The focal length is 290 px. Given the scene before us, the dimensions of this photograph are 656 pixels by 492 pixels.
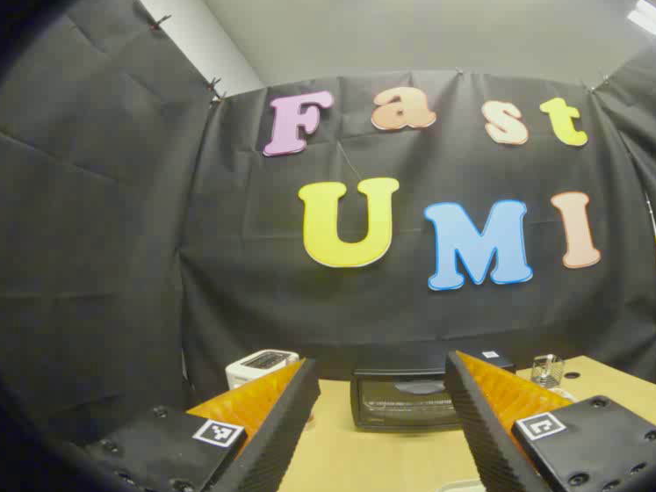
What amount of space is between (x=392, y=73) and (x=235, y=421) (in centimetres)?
148.2

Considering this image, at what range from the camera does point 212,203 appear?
3.617 ft

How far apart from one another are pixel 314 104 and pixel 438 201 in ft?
2.568

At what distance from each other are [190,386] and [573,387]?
1.399 metres

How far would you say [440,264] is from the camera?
85.7 cm

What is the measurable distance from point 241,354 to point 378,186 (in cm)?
89.2

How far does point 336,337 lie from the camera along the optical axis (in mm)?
905

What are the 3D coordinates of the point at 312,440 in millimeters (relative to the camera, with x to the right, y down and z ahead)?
(-62, 526, 519)

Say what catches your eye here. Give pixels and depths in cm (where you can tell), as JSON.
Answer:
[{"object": "wooden worktop", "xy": [371, 474]}, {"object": "black electric oven", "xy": [402, 400], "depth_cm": 51.4}]

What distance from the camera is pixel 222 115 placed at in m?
1.264

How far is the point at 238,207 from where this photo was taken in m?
1.087

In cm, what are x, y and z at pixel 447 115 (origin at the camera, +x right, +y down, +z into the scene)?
(47.9, -61.8, 97.1)

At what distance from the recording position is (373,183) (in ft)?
3.178

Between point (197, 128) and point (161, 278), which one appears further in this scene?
point (197, 128)

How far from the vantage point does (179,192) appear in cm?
106.8

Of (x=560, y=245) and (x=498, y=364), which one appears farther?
(x=560, y=245)

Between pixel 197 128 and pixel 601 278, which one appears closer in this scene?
pixel 601 278

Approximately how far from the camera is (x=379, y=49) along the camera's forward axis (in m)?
2.092
